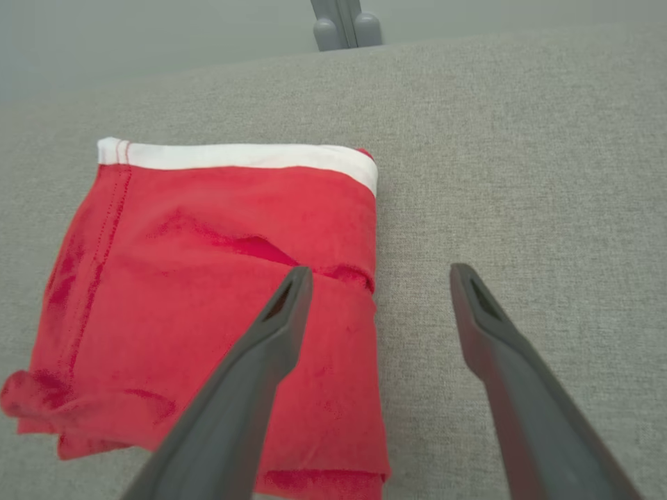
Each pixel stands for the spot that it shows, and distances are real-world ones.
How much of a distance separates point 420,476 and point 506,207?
0.143 meters

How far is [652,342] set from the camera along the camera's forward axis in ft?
0.462

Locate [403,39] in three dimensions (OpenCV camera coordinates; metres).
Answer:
(0.114, -0.342, 0.542)

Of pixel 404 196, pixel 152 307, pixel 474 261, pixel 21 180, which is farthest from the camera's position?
pixel 21 180

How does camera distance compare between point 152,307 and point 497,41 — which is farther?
point 497,41

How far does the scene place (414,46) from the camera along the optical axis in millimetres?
274

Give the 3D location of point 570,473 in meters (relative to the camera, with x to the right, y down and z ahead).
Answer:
(0.039, 0.037, 0.051)

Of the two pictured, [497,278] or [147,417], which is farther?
[497,278]

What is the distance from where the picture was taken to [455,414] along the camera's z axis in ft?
0.497

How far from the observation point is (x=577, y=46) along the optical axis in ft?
0.765

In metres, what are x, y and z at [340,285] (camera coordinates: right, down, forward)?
(0.004, 0.015, 0.148)

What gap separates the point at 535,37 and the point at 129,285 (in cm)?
31.8

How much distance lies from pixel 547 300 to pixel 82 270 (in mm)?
226

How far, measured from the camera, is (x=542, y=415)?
6.0 cm

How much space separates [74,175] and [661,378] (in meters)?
0.411

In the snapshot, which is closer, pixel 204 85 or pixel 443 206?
pixel 443 206

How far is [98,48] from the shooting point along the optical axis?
0.671 metres

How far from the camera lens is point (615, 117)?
195 millimetres

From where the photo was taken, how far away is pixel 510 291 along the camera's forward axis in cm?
16.6

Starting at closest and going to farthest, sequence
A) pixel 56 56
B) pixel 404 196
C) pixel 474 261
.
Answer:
pixel 474 261 < pixel 404 196 < pixel 56 56

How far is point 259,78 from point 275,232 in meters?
0.209

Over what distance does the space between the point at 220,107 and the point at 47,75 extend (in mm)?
742

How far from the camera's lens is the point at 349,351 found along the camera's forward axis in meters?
0.137
